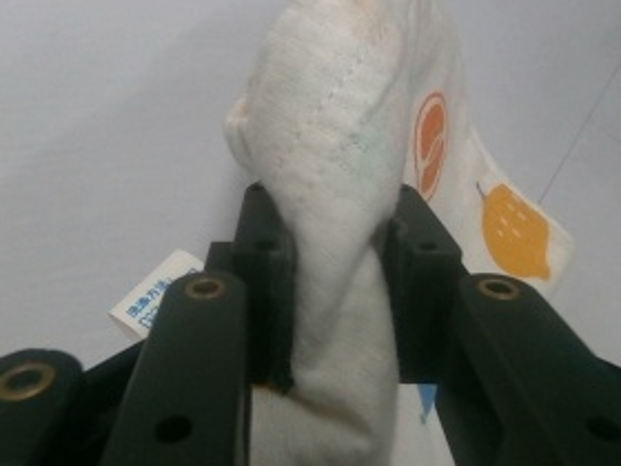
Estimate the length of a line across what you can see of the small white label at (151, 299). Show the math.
Physical size ~ 2.9 cm
Edge pixels: (122, 328), (193, 258)
Size in pixels = sqrt((193 - 122)**2 + (328 - 258)**2) = 100 px
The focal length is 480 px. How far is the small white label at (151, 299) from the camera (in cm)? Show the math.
Distance = focal length * physical size / size in pixels = 480 * 2.9 / 100 = 13.9 cm
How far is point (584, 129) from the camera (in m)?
0.20
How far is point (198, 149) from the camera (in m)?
0.16
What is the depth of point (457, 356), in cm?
8.1
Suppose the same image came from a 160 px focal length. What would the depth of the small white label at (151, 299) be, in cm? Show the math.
Distance = focal length * physical size / size in pixels = 160 * 2.9 / 100 = 4.6 cm
